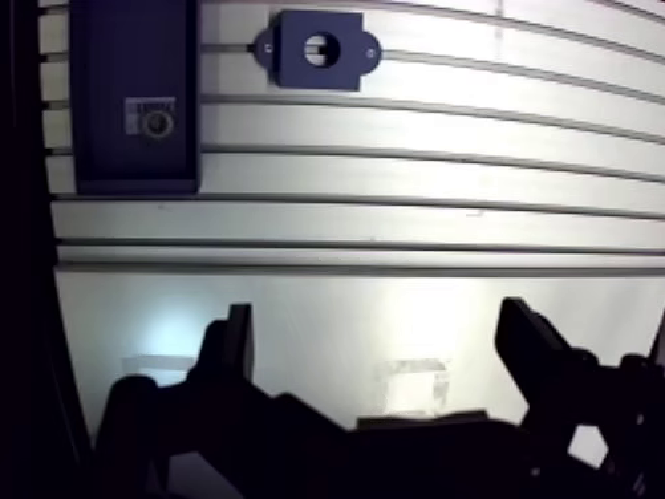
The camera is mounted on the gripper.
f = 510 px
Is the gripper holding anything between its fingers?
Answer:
No
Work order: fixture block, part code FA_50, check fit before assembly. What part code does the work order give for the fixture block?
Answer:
FA_50
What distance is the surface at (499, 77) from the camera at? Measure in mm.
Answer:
492 mm
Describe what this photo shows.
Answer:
A dark gripper with two open fingers reaches over a pale surface with long grooves running across it. A dark blue tray holding a small ring-shaped part is at the upper left, and to its right is a dark blue block with a round hole and a rounded tab on each side.
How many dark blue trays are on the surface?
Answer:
One
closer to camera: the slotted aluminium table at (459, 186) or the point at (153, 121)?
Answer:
the point at (153, 121)
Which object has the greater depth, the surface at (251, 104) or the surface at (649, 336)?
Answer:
the surface at (649, 336)
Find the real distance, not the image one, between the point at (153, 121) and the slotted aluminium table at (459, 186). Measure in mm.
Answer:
322 mm
